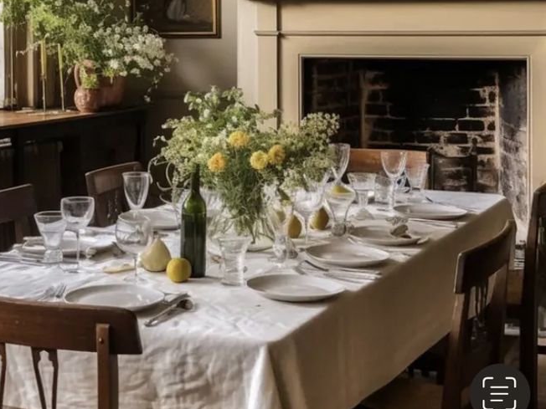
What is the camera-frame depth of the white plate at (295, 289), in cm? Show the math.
Edge pixels: (246, 283), (344, 291)
True span parallel to the image plane: about 22.8 cm
Apparent span = sqrt((344 - 246)^2 + (291 - 283)^2) = 98 px
Focal length: about 960 px
Depth = focal length * true span / apparent span = 960 * 22.8 / 98 = 223.3 cm
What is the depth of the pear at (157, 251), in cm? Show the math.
Edge pixels: (162, 239), (141, 267)
True span parallel to the image plane: about 8.8 cm
Apparent span = sqrt((162 - 141)^2 + (267 - 239)^2) = 35 px
Depth = focal length * true span / apparent span = 960 * 8.8 / 35 = 241.4 cm
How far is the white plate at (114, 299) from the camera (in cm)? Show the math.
Edge pixels: (69, 291), (163, 302)
True span parallel to the image plane: about 21.1 cm
Apparent span = sqrt((163 - 69)^2 + (302 - 291)^2) = 95 px
Depth = focal length * true span / apparent span = 960 * 21.1 / 95 = 213.2 cm
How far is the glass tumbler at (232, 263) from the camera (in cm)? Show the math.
Edge pixels: (235, 234), (228, 285)
True span parallel to the image plane: about 12.0 cm
Apparent span = sqrt((235 - 228)^2 + (285 - 234)^2) = 51 px
Depth = focal length * true span / apparent span = 960 * 12.0 / 51 = 225.9 cm
